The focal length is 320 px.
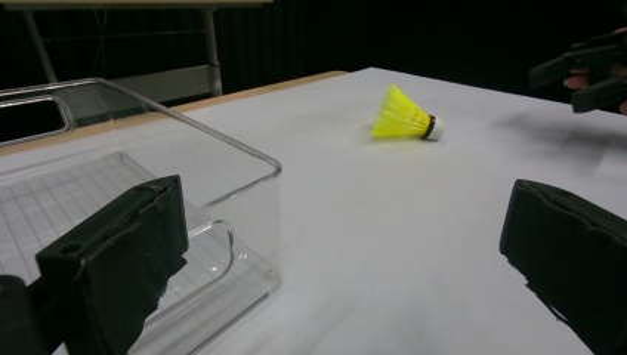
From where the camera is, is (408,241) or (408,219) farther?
(408,219)

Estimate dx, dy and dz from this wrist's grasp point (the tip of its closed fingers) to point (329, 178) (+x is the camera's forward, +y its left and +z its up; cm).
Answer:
(18.6, -0.5, 0.7)

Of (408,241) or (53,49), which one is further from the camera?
(53,49)

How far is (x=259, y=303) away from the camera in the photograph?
17.9cm

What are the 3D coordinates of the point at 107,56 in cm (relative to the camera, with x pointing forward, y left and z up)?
(133.2, 86.4, 50.6)

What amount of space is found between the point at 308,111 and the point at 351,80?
19.9cm

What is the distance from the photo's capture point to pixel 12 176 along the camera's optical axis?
28.8 cm

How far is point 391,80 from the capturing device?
2.043ft

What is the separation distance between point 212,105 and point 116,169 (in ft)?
0.82

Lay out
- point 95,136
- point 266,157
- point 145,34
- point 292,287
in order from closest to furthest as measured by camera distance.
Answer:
point 266,157
point 292,287
point 95,136
point 145,34

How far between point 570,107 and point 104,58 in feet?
5.16

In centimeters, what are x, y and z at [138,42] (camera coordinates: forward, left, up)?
(135.8, 74.8, 57.8)

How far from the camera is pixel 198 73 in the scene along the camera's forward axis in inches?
51.79

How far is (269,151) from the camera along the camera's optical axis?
1.138 feet

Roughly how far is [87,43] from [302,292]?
5.047ft

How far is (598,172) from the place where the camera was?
1.070ft

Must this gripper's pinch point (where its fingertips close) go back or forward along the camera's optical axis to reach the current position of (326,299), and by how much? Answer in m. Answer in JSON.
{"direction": "forward", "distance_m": 0.069}

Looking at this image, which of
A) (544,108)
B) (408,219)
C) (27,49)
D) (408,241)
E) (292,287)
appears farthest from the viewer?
(27,49)

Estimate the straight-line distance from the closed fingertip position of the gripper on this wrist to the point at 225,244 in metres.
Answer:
0.06

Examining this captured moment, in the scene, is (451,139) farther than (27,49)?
No

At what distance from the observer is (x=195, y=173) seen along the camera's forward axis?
0.724 feet

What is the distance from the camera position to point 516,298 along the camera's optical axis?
18.8cm

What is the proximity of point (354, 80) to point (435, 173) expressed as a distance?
359mm

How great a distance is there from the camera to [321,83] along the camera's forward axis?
0.59 meters

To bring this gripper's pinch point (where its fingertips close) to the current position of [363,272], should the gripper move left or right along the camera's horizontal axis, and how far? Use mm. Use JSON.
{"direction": "right", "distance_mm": 21}

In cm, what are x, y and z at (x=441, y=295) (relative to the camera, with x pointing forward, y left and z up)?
(18.8, -7.5, -6.9)

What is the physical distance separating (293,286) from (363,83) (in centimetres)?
48.5
